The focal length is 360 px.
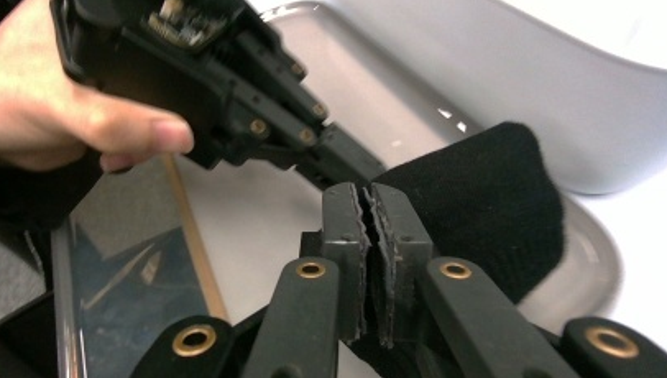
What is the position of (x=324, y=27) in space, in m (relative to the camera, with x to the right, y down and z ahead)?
(-0.008, -0.136, 0.300)

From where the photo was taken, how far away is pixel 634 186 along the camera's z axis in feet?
0.59

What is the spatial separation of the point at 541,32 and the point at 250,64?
12.0 cm

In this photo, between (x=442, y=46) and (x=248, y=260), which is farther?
(x=442, y=46)

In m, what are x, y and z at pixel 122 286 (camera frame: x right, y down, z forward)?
(-0.103, 0.048, 0.172)

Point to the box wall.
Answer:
(557,92)

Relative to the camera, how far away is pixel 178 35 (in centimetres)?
11.9

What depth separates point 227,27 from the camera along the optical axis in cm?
13.9

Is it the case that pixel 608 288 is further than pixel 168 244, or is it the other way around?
pixel 168 244

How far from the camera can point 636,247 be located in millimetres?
162

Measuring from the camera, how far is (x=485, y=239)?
0.10 meters

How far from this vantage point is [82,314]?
0.16m

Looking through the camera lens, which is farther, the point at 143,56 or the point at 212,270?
the point at 212,270

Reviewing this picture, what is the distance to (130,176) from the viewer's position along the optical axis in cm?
21.6

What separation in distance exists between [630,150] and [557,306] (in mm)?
71

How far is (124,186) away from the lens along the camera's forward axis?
21.1 cm

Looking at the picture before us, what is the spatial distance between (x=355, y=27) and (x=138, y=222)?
0.22m

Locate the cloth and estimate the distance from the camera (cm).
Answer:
(496,207), 10.0 cm

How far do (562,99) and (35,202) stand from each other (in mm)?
248
